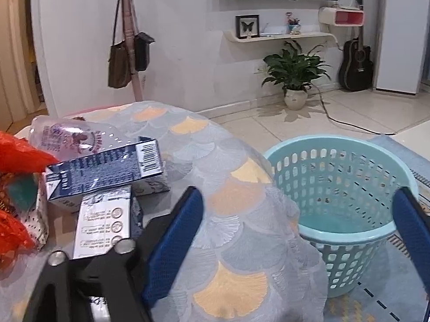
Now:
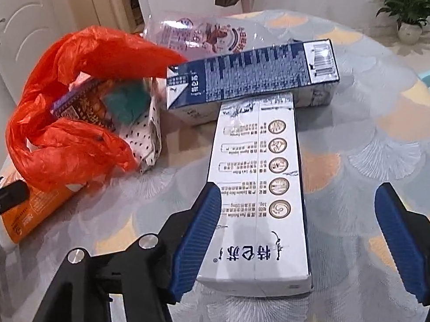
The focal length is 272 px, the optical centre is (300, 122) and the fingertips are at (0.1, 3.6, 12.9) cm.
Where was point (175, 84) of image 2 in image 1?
[51, 180]
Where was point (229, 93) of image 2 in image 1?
[87, 187]
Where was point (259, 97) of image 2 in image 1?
[107, 190]
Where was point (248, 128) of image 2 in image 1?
[99, 214]
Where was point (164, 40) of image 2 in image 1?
[44, 141]
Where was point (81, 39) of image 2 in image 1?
out of view
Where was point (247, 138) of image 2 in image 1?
[98, 222]
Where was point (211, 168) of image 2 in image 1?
[76, 245]
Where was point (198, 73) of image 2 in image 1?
[67, 172]
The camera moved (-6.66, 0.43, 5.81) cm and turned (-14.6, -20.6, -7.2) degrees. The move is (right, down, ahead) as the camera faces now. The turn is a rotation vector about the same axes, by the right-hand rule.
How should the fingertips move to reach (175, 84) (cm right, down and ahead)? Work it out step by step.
In image 1: (51, 180)
Lens distortion: too large to triangulate
Estimated depth ≈ 18.5 cm
Right of the camera ≈ -9.3 cm
Down from the camera ≈ -2.8 cm
From the fingertips = (right, down, depth) - fingertips = (-9.3, -2.8, 18.5) - (0.1, 3.6, 12.9) = (-9.4, -6.4, 5.6) cm
If I closed now, would that point be between the fingertips? no
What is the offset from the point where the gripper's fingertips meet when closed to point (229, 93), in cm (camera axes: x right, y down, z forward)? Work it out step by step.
In image 1: (87, 187)
Lens distortion: too large to triangulate
Estimated depth ≈ 18.5 cm
Right of the camera ≈ -5.0 cm
Down from the camera ≈ -2.0 cm
From the fingertips = (right, down, depth) - fingertips = (-5.0, -2.0, 18.5) - (0.1, 3.6, 12.9) = (-5.1, -5.6, 5.6) cm
If I closed now, would that point be between the fingertips? no
